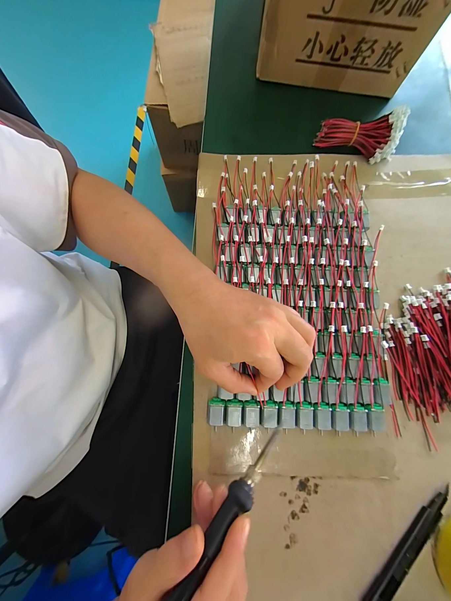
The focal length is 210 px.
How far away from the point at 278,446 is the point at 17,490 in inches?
10.23

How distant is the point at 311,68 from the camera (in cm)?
31.8

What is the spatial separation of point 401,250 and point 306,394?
0.23m

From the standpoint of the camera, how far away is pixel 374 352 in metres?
0.25

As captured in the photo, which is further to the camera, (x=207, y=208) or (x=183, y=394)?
(x=207, y=208)

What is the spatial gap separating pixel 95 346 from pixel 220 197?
0.28 meters

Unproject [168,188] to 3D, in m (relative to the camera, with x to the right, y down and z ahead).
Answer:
(-0.254, -0.502, 0.956)

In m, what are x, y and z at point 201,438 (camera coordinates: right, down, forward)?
(-0.027, 0.156, 0.241)

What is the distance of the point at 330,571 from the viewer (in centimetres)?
21.5

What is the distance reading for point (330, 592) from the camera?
8.33 inches

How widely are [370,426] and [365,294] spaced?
0.15 metres

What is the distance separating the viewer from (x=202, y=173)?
311 millimetres

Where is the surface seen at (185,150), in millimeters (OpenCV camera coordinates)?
(-149, -562, 800)

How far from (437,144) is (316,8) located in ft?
0.85

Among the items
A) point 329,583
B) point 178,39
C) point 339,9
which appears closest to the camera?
point 329,583

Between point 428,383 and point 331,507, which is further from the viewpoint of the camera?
point 428,383

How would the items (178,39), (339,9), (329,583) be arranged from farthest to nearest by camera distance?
1. (178,39)
2. (339,9)
3. (329,583)

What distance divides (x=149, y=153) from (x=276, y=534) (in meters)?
1.70

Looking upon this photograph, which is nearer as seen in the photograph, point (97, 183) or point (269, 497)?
point (269, 497)

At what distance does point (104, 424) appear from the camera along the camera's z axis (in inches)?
13.58

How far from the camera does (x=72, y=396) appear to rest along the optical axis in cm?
27.7

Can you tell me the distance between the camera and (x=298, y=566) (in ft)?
0.71

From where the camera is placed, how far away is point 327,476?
0.23 metres
